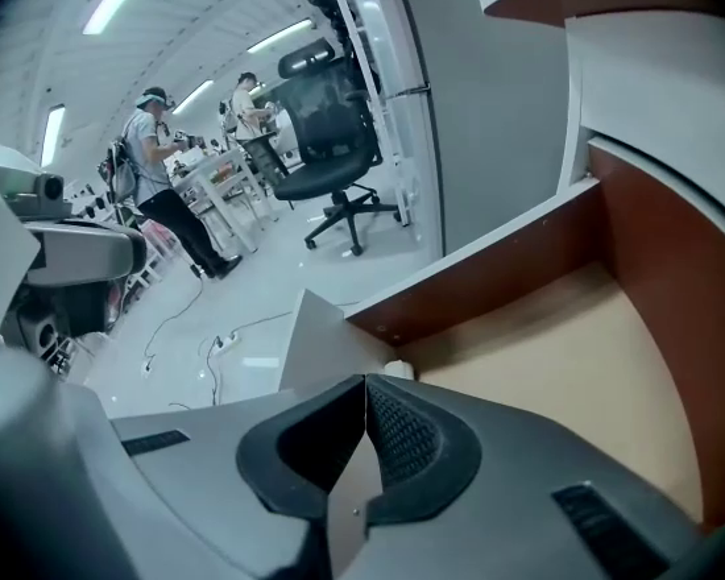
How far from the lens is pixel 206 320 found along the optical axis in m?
1.185

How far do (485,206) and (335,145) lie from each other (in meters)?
1.018

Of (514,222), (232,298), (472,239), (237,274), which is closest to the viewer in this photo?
(514,222)

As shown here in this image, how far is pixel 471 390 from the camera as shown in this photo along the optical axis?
17.5cm

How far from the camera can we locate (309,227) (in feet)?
4.996

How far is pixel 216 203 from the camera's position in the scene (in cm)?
124.2

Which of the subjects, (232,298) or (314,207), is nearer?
(232,298)

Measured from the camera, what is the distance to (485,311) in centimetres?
19.9

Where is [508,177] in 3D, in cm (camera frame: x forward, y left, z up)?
(42.8, -40.6, 31.1)

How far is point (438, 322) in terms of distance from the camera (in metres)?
0.217

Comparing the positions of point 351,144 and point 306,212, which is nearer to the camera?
point 351,144

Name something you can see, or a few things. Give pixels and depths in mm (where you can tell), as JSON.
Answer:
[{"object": "drawer", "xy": [574, 331]}, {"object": "roll", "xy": [398, 369], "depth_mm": 221}]

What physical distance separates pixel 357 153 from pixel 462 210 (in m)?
0.704

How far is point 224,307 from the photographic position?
1.208 metres

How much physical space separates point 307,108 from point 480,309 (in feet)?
4.564

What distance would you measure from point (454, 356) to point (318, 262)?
107.1cm

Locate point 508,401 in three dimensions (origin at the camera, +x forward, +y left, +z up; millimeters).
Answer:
(146, -133, -105)

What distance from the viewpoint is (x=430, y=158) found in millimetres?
419
